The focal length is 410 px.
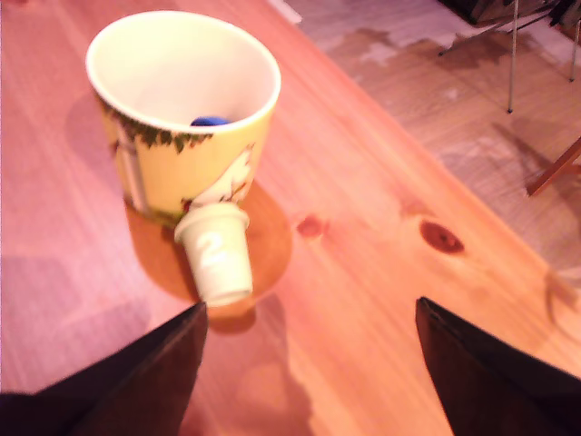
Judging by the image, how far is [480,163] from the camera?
146.5 centimetres

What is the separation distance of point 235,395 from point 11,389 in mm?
89

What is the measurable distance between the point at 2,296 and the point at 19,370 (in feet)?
0.12

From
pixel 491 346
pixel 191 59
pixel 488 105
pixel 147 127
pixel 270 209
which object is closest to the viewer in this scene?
pixel 491 346

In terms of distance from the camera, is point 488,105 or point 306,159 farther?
point 488,105

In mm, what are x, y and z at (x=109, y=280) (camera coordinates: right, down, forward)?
(-88, 28, 198)

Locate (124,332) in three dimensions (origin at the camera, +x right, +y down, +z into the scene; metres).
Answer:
(-0.076, 0.050, 0.185)

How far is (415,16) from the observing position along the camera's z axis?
6.559 ft

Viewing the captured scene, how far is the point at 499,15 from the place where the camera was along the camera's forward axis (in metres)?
2.07

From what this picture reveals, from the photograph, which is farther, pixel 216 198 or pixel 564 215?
pixel 564 215

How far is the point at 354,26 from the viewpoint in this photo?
5.993 ft

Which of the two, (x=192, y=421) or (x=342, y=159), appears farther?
(x=342, y=159)

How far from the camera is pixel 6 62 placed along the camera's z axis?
266 millimetres

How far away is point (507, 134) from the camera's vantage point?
1597mm

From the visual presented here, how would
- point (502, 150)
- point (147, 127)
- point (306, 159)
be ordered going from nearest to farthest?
point (147, 127) → point (306, 159) → point (502, 150)

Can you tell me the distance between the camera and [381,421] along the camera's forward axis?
0.19m

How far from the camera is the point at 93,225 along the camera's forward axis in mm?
212

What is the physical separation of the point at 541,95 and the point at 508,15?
1.883ft

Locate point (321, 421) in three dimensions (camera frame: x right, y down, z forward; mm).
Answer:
(12, 88, 181)

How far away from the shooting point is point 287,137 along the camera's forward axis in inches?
11.04

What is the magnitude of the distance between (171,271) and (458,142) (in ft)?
4.91

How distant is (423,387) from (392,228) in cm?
9.3
